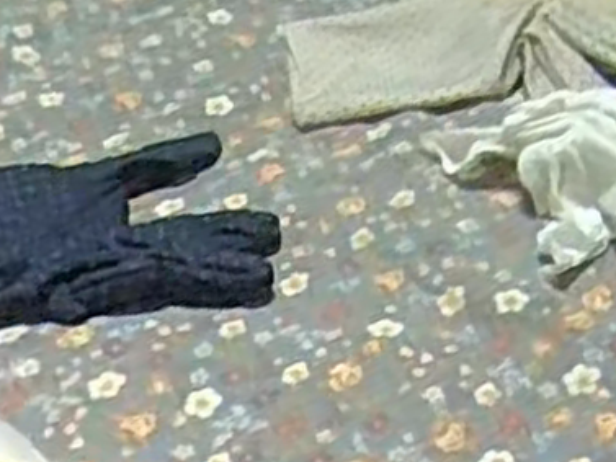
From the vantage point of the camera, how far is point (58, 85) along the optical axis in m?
0.592

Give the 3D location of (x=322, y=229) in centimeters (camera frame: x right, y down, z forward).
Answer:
(0.6, -0.1, 48.3)

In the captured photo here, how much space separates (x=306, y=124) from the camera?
54.4 centimetres

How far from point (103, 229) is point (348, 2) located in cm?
21.0

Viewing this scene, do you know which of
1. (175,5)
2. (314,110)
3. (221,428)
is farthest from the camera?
(175,5)

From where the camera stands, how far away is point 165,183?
0.523m

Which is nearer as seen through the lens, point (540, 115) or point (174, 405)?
point (174, 405)

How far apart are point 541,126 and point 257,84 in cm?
14.9

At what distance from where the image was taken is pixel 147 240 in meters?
0.470

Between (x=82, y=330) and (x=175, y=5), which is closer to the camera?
(x=82, y=330)

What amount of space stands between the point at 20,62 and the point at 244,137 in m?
0.135

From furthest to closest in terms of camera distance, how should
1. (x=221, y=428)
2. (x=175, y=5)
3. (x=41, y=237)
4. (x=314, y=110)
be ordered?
(x=175, y=5)
(x=314, y=110)
(x=41, y=237)
(x=221, y=428)

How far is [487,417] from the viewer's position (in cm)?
40.8

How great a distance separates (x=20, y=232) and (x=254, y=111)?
0.405 feet

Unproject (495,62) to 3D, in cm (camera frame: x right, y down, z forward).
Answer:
(8.5, -7.6, 53.9)

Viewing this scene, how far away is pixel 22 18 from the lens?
0.623m

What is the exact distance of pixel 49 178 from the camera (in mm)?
514

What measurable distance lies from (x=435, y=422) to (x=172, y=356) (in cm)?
9.8

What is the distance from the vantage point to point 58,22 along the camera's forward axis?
62.4cm

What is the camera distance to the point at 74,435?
41.9cm

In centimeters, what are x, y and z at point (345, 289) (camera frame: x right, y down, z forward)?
(1.4, 2.2, 45.8)

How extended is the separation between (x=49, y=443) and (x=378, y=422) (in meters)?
0.109

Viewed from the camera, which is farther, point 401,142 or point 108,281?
point 401,142
